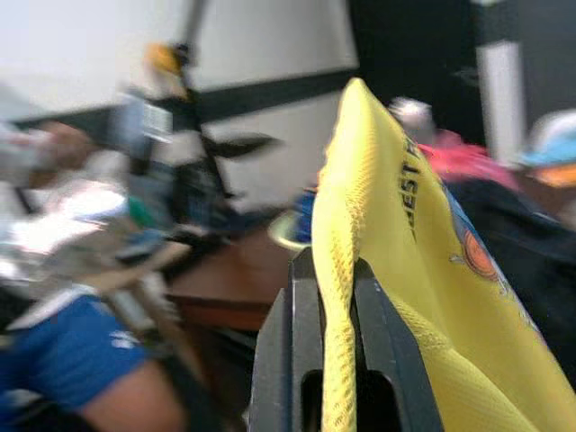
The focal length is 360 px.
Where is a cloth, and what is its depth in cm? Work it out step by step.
Position in the image: (70, 355)
Endpoints: (39, 323), (80, 407)
Apparent size = √((80 - 39)² + (407 - 323)²) = 93 px
Real size ≈ 16.7 cm
Distance = focal length × real size / apparent size = 360 × 16.7 / 93 = 64.6 cm
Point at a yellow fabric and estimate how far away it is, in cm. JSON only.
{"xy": [369, 179], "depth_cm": 11.1}
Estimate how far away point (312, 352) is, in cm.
6.7
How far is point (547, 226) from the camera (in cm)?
46.6
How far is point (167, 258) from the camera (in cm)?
94.0
